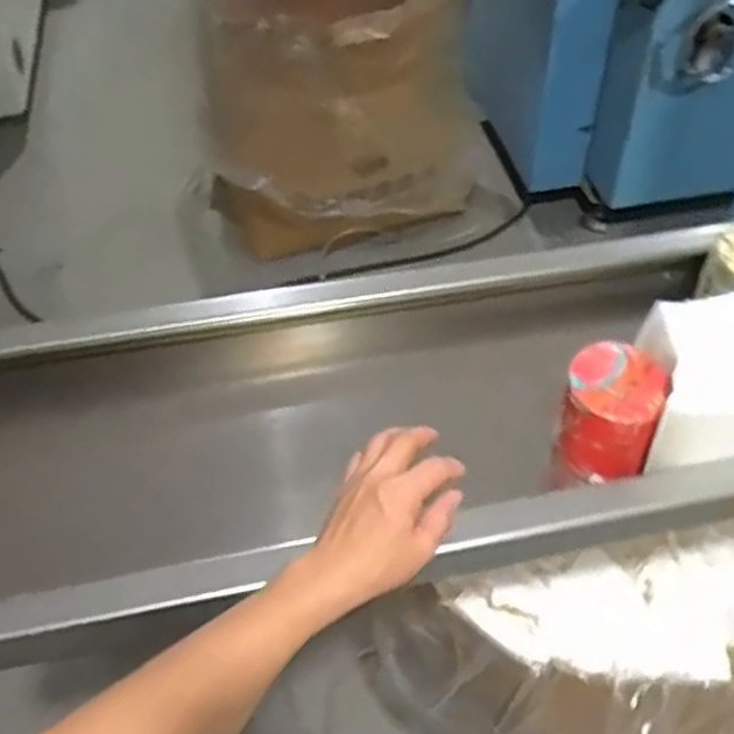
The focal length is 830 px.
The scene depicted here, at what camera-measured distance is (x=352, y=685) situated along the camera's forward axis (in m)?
1.437

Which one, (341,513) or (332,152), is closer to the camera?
(341,513)

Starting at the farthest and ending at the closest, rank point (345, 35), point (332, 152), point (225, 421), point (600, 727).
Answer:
point (332, 152), point (345, 35), point (225, 421), point (600, 727)

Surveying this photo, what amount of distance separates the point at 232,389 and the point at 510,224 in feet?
5.147

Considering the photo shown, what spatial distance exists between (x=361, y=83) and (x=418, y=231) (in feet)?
1.725

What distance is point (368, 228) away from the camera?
222.3cm

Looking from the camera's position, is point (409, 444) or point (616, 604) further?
point (616, 604)

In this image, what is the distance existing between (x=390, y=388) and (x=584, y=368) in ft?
0.975

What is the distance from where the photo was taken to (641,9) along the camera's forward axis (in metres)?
1.759

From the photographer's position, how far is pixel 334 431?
95.8cm

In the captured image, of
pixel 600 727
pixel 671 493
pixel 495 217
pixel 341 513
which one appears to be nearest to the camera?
pixel 341 513

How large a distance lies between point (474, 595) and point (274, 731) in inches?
24.14

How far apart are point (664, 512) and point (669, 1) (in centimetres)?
141.1

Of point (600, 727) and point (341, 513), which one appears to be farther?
point (600, 727)

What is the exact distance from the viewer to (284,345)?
34.21 inches

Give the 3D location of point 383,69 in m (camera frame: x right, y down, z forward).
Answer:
(0.039, -0.669, 1.843)

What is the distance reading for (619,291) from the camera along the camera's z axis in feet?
2.986

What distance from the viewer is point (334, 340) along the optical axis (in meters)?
0.882

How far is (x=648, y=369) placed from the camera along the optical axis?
68.8cm

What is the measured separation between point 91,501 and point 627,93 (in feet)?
5.049

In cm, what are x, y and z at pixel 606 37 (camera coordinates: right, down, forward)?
(57.2, -78.6, 193.4)

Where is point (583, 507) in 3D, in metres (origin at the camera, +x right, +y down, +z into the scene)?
(0.171, 0.110, 0.654)

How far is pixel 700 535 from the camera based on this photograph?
102.3 cm
